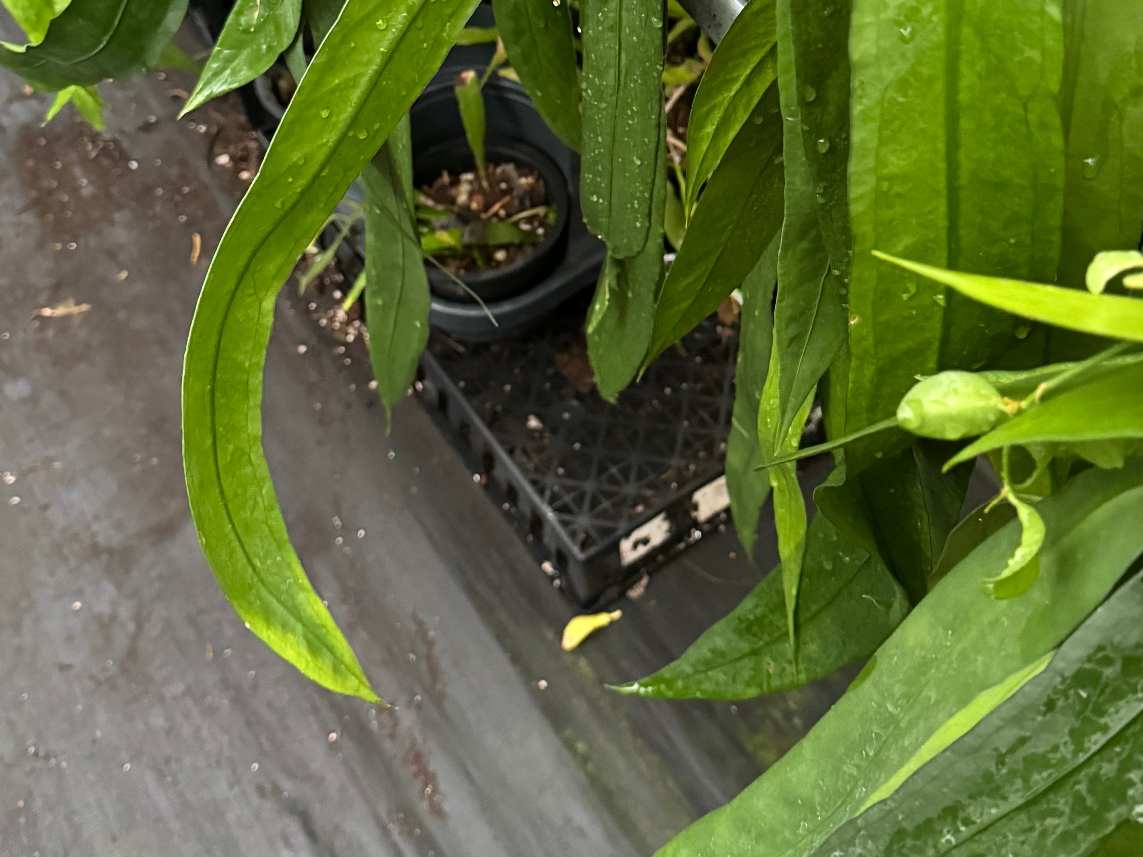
Query: Tell me the distance from the viewpoint to the black plastic nursery pot near (561, 184). No need to be exact.
Result: In this image, the depth of the black plastic nursery pot near (561, 184) is roughly 105 cm.
Query: whats closer to the camera point (626, 772) or point (1009, 91)
Result: Of the two, point (626, 772) and point (1009, 91), the one nearest the camera is point (1009, 91).
Query: Could you estimate how far point (568, 674) is from the camera? No need to be exact.
Result: From the viewpoint of this photo, point (568, 674) is 95 cm away.
Query: Give the 3D distance separating the black plastic nursery pot near (561, 184) and point (568, 674). No need to be exact.
Result: The black plastic nursery pot near (561, 184) and point (568, 674) sit about 26 cm from each other.
Query: how far away is point (626, 772) from point (581, 735)
No need to be exact.
Result: Point (626, 772) lies at a distance from point (581, 735) of about 3 cm.
Query: Where along the depth axis is point (581, 735), counting from the camera? No need to be exact.
Result: From the viewpoint of this photo, point (581, 735) is 93 cm away.
